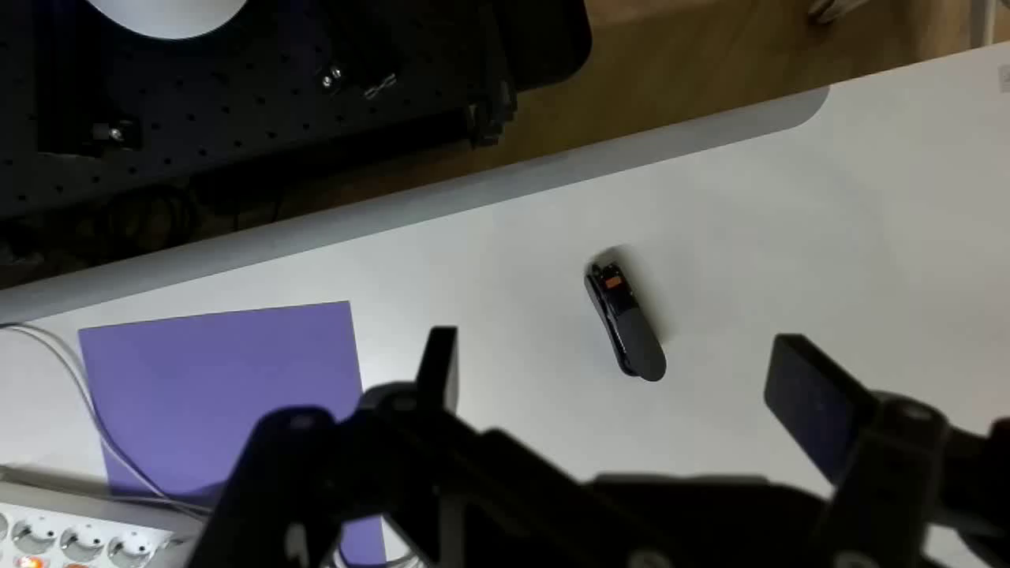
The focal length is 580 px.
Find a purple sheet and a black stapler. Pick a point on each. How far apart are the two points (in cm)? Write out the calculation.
Purple sheet: at (229, 379), depth ~ 58.7 cm
Black stapler: at (631, 327), depth ~ 58.7 cm
Offset in the image plane ~ 41.2 cm
Depth offset = 58.7 - 58.7 = 0.0 cm
Total distance = sqrt(offset in the image plane**2 + depth offset**2) = sqrt(41.2**2 + 0.0**2) = 41.2 cm
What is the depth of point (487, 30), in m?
0.571
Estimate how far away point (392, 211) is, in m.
0.595
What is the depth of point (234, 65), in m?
0.546
